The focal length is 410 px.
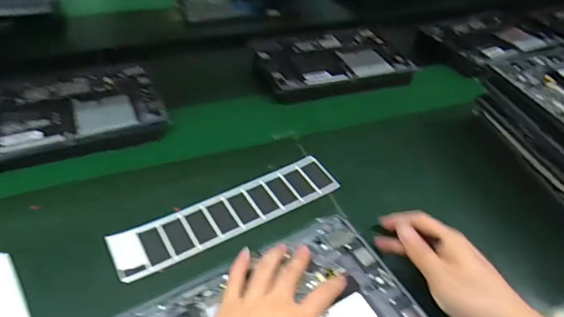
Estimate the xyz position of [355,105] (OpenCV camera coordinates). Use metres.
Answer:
(0.112, -0.081, 0.630)

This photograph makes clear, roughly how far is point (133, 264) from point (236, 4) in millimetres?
672

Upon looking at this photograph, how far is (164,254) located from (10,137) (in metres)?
0.272

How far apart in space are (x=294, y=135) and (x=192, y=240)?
219 millimetres

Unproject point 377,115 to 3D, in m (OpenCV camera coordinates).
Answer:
(0.140, -0.063, 0.604)

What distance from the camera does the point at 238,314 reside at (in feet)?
1.076

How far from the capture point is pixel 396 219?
40.5 centimetres

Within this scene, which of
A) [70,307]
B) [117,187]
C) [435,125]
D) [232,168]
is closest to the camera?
[70,307]

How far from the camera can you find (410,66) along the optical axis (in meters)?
0.711

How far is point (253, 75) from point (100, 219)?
34.4 centimetres

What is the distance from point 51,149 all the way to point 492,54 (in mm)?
741

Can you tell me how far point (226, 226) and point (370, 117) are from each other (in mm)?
274

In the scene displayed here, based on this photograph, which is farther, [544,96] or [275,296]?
[544,96]

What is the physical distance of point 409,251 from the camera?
14.98 inches

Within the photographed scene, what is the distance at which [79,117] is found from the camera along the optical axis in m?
0.560

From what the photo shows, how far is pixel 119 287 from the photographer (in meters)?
0.406

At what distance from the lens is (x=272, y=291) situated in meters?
0.353

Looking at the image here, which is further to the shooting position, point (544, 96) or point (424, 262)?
point (544, 96)

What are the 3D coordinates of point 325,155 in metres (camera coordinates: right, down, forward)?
(0.060, -0.004, 0.567)

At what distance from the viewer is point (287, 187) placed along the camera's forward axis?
1.689 feet

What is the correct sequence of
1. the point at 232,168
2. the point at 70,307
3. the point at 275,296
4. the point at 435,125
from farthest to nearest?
the point at 435,125
the point at 232,168
the point at 70,307
the point at 275,296

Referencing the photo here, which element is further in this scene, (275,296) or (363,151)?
(363,151)

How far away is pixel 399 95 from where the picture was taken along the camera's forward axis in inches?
25.33
